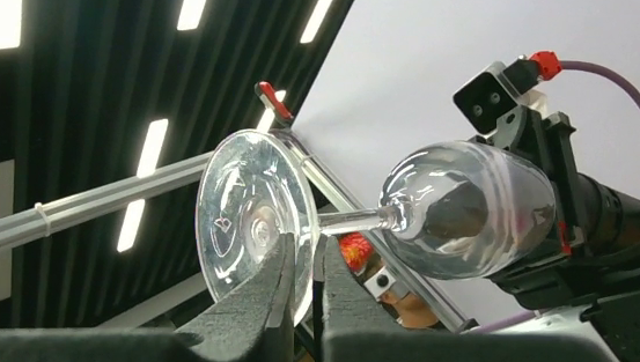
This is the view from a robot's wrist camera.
1. What's the camera's distance to the spot at pixel [306, 133] (feet)? Digits only.
3.3
2. In three-dimensional space, how far apart are the spot at pixel [48, 248] and the spot at pixel [306, 133] (feet)? Digits only.
8.0
3. Tell me: the spot at pixel [134, 73] or the spot at pixel [637, 105], which is nearer the camera?
spot at pixel [637, 105]
4. In this picture, how far from the camera is the spot at pixel [147, 95] (feet)? Digits only.
7.9
